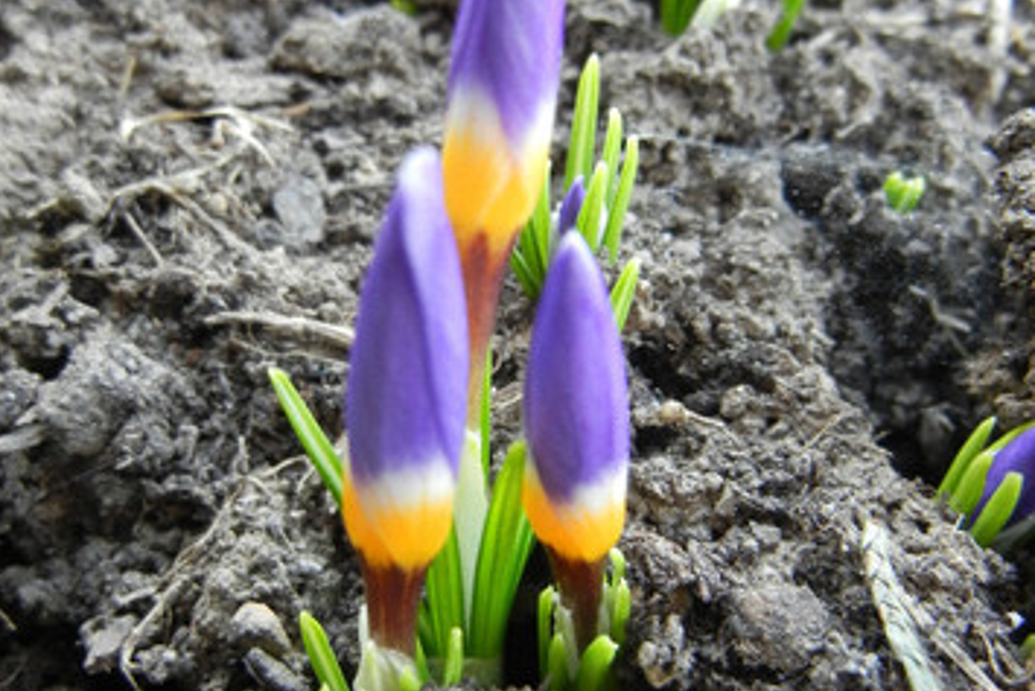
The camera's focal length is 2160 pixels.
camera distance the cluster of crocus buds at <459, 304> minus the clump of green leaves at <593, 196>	-2 inches
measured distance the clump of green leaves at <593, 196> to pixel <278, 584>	2 inches
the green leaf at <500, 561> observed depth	9 inches
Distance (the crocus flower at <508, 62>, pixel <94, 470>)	4 inches
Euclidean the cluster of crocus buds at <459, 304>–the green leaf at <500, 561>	2 inches
